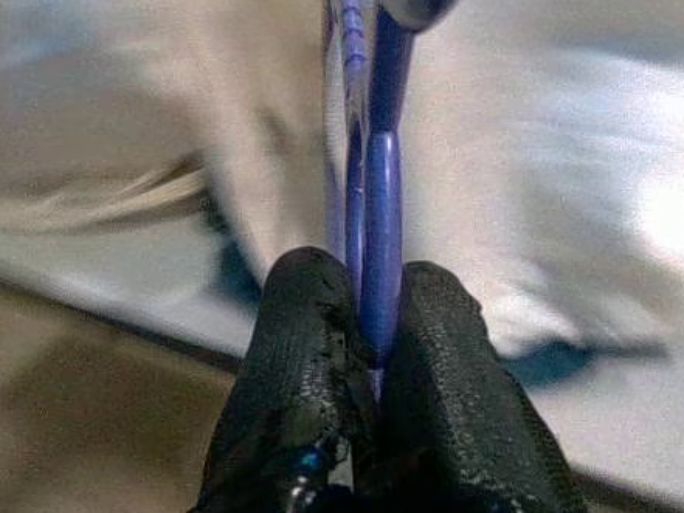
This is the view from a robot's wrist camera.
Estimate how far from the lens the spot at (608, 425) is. 0.231 meters
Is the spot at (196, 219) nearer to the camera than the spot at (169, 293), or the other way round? the spot at (169, 293)
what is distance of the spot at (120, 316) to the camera 0.278 meters
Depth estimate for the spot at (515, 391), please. 0.070 meters
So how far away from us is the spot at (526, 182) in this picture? 0.223 meters
